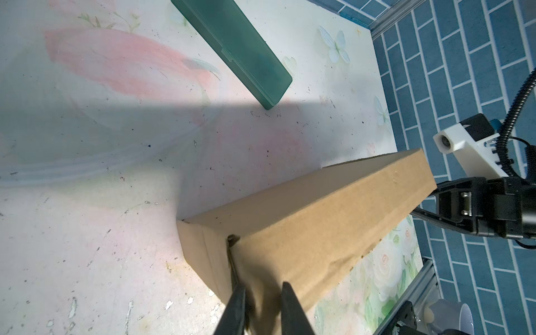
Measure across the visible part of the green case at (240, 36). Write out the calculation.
Real span ≈ 7.4 cm
Endpoints: (219, 56), (253, 26)
Span in the image = sqrt((253 - 219)^2 + (56 - 26)^2) = 45 px
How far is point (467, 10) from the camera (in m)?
0.478
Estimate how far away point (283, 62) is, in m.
0.365
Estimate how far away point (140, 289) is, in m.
0.204
